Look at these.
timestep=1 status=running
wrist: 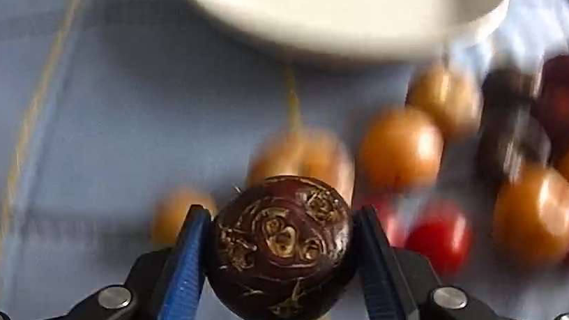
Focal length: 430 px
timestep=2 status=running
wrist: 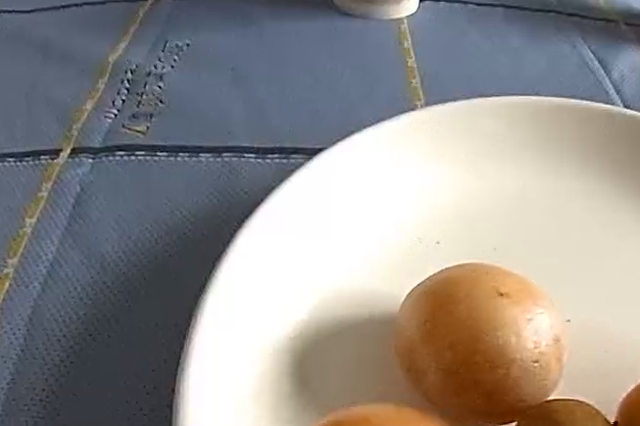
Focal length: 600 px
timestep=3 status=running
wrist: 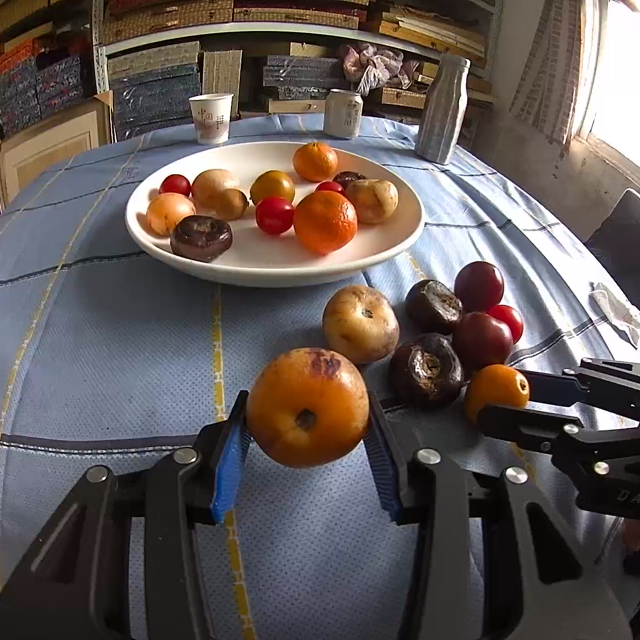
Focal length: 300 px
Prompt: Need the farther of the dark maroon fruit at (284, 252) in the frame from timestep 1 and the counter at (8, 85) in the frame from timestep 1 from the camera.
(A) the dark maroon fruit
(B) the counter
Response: (B)

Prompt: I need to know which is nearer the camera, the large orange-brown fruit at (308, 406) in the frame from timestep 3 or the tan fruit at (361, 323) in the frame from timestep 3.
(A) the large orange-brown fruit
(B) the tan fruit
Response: (A)

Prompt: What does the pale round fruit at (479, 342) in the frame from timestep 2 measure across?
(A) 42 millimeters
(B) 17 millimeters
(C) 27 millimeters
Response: (A)

